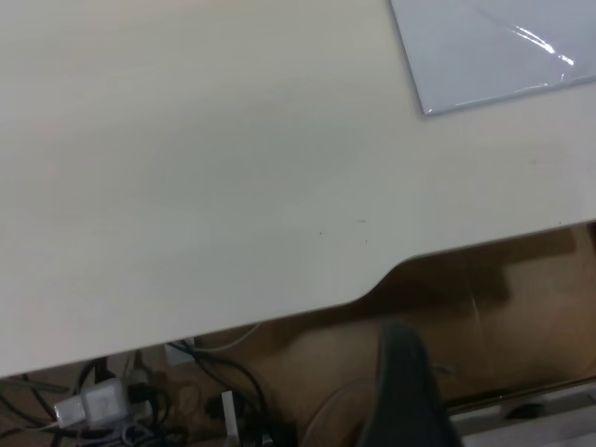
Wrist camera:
camera to pixel (70,286) distance pls
I need it in cm. Roughly is fine. 44 centimeters
From the camera, how far is the point at (103,405) (cm)? Roughly is fine. 107 centimeters
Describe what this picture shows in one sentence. A mostly bare white tabletop with a shiny grey flat item at its upper right is seen from above, with tangled dark cables and white plugs or adapters below its edge and a blurry dark shape in the foreground.
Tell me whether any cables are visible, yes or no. Yes, at the lower left.
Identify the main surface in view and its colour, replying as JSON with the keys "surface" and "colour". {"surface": "tabletop", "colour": "white"}
Work out how far the point at (103,405) is from pixel (142,85). I need it in cm. Roughly is fine. 78 centimeters
